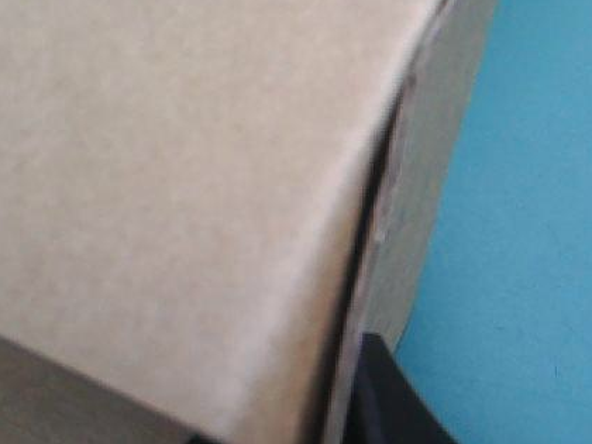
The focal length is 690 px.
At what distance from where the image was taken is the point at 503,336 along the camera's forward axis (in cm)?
24.6

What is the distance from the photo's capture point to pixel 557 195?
10.08 inches

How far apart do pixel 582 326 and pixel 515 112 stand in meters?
0.085

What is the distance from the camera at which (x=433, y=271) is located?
257mm

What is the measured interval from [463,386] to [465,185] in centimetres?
7.5

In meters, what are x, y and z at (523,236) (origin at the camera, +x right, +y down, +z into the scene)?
(0.083, 0.005, 0.254)

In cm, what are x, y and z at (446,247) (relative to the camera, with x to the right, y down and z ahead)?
(5.6, 0.9, 25.9)

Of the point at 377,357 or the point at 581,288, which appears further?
the point at 581,288

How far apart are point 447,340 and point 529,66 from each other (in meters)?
0.114

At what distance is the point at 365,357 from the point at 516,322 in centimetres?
15.6

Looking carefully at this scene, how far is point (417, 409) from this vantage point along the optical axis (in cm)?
9.3

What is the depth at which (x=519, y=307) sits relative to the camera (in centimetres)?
24.8

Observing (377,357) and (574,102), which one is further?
(574,102)

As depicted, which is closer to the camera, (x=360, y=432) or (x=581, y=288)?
(x=360, y=432)

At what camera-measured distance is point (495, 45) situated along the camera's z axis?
28.2cm

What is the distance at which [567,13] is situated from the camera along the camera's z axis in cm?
27.9

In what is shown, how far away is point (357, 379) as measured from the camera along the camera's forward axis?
100 mm

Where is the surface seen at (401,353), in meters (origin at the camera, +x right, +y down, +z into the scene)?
(0.038, 0.047, 0.251)

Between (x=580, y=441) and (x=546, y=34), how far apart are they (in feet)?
0.510

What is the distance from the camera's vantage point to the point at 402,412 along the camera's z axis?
91 mm

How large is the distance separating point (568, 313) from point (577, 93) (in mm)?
86
